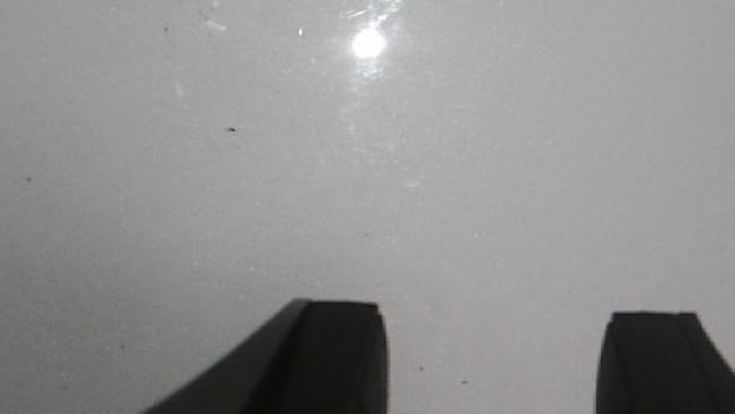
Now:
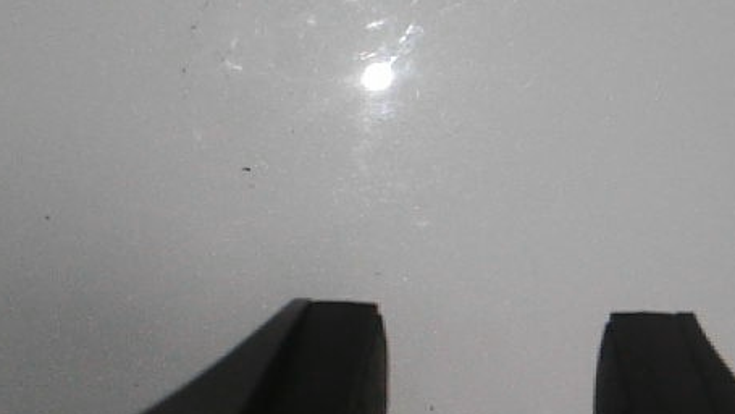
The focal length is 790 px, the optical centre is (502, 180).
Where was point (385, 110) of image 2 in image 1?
[373, 70]
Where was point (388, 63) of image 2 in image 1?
[376, 22]
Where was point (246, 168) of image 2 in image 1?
[231, 129]
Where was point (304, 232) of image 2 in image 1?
[291, 194]
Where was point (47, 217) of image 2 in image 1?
[27, 178]
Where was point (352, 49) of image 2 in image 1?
[339, 7]
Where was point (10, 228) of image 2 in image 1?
out of view
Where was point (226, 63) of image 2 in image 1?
[210, 22]
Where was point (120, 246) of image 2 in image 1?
[102, 208]
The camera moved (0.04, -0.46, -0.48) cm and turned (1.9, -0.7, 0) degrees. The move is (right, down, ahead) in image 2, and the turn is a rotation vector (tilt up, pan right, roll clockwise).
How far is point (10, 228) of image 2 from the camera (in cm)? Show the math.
Match in image 1: out of view, so can't triangulate
Depth by eye ≈ 29.5 cm
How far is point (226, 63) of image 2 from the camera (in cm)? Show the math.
Match in image 1: (210, 22)
Lens distortion: small
With the camera's turn undone = (210, 22) rotated by (-1.9, 0.7, 0) degrees = (223, 50)
Shift in y = 50 − 63 = -13 px
Pixels from centre = 50 − 180 = -130 px
Depth = (focal length × move down − pixels from centre × move ahead) ÷ shift = (790 × (-0.46) − (-130) × (-0.48)) ÷ (-13) = (-363.4 − 62.4) ÷ (-13) = -425.8 ÷ (-13) = 32.8 cm
